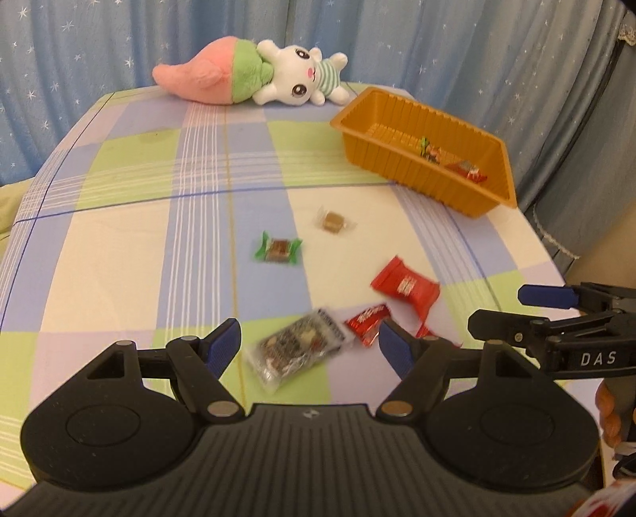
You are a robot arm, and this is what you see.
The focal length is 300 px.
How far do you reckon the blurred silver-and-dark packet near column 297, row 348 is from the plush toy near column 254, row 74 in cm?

approximately 45.1 cm

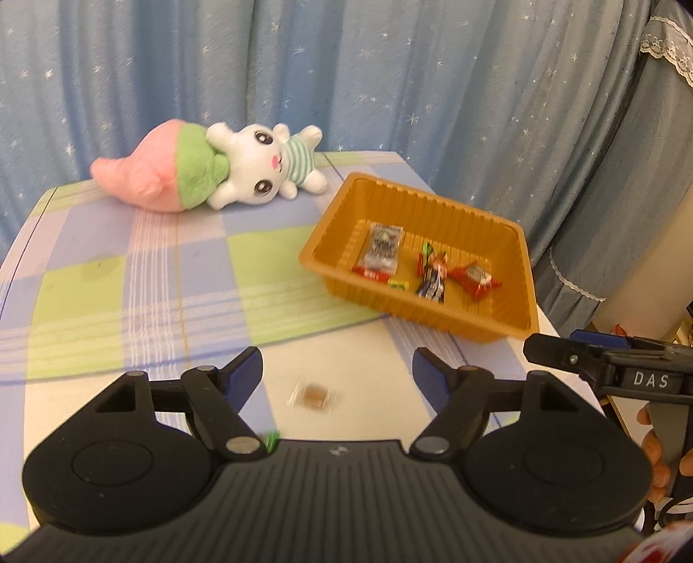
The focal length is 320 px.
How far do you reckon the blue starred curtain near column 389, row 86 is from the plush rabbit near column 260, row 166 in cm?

approximately 38.3 cm

